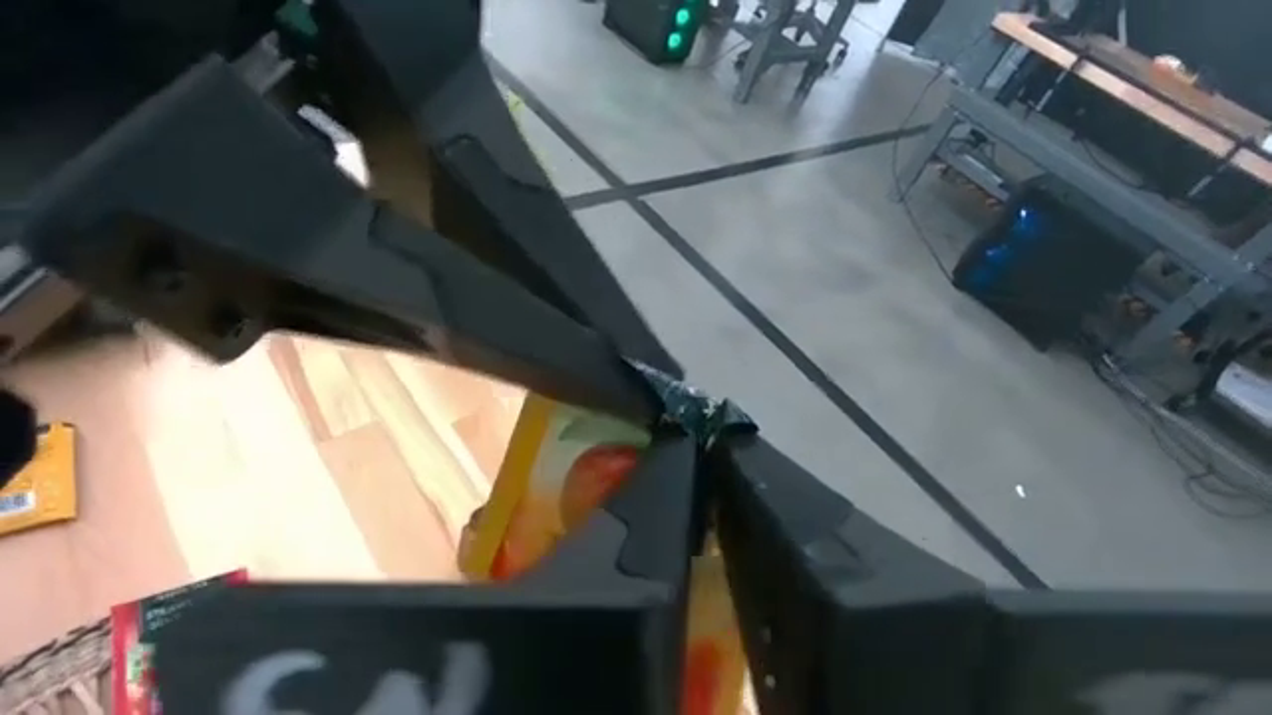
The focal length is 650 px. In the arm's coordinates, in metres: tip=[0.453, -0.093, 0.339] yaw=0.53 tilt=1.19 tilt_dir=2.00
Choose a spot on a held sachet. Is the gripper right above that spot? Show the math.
Held sachet: at (557, 487)
Spot straight below the gripper: below the image
Error right in the image ≈ -0.021 m
Error up in the image ≈ 0.006 m
Image right, in the arm's axes = (cos(yaw), sin(yaw)) = (cos(0.53), sin(0.53)) = (0.863, 0.506)
Image up, in the arm's axes = (-sin(yaw), cos(yaw)) = (-0.506, 0.863)
Move = error right * image right + error up * image up = -0.021 * (0.863, 0.506) + 0.006 * (-0.506, 0.863) = (-0.021, -0.005) m
New position = tip + move = (0.453, -0.093) + (-0.021, -0.005) = (0.432, -0.098) m
Length of the move = sqrt((-0.021)^2 + (-0.005)^2) = 0.022 m
Lined up (within 0.02 m)? 0.022 >= 0.02, so no
